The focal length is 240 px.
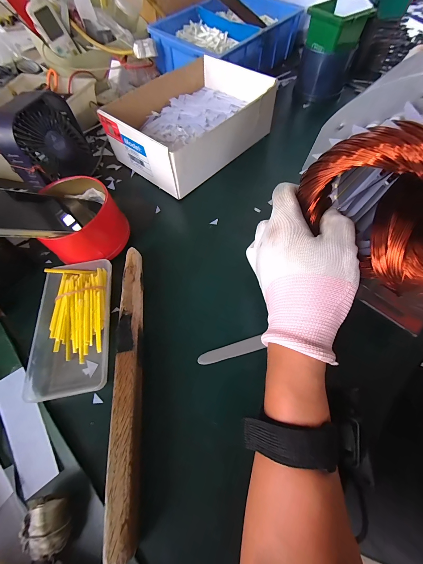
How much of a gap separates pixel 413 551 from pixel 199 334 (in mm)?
355

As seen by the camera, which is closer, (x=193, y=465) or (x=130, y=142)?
(x=193, y=465)

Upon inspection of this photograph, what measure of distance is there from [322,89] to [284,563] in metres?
0.67

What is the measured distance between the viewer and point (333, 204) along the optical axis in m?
0.22

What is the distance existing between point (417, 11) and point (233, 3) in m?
0.70

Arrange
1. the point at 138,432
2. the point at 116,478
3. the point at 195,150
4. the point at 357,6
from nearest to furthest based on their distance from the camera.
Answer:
1. the point at 116,478
2. the point at 138,432
3. the point at 195,150
4. the point at 357,6

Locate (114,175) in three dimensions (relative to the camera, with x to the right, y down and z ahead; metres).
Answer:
(-0.171, -0.187, 0.414)

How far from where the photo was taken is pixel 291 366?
165 millimetres

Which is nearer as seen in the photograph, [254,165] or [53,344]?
[53,344]

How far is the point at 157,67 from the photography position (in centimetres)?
54.6

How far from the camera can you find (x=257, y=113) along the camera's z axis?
1.238 feet

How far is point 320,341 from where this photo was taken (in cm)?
16.6

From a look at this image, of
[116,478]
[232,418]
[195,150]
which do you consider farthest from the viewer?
[195,150]

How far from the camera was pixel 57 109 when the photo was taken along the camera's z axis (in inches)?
13.87

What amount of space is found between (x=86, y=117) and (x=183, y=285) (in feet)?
1.30

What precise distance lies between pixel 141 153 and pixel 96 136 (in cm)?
20.4

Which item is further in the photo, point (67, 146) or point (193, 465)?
point (67, 146)

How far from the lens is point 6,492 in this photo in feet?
0.67

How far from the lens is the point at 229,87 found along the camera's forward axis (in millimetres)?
441

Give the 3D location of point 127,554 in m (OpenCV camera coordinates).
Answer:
(-0.060, 0.194, 0.168)

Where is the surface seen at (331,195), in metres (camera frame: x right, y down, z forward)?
(0.112, -0.080, 0.220)

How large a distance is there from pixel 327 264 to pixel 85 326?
0.25 m

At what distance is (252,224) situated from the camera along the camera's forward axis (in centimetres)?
34.4
